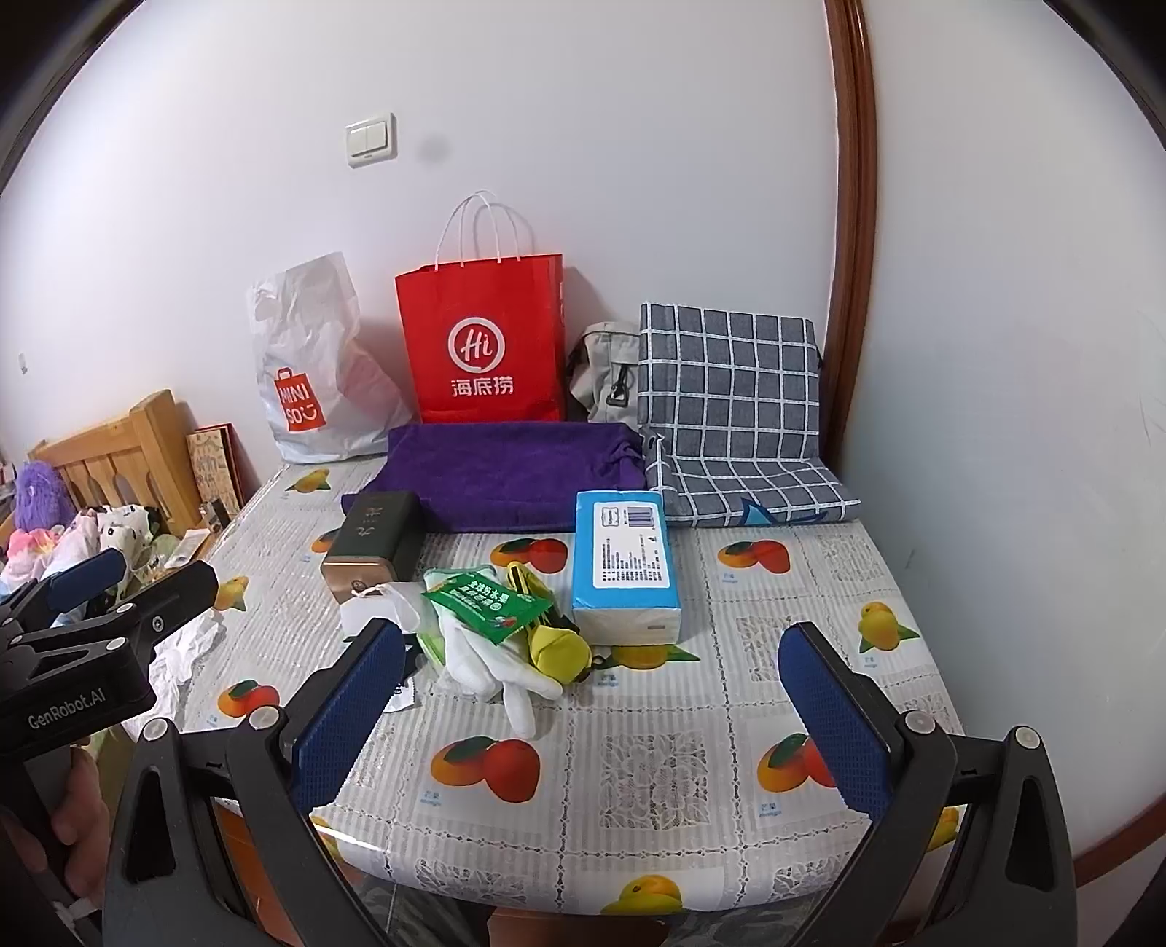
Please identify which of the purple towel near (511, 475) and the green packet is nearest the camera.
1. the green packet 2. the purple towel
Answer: 1. the green packet
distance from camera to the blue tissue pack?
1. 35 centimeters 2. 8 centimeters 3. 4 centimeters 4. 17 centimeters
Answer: 1. 35 centimeters
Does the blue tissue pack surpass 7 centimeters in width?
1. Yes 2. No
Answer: 1. Yes
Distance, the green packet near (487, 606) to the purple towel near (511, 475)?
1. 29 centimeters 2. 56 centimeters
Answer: 1. 29 centimeters
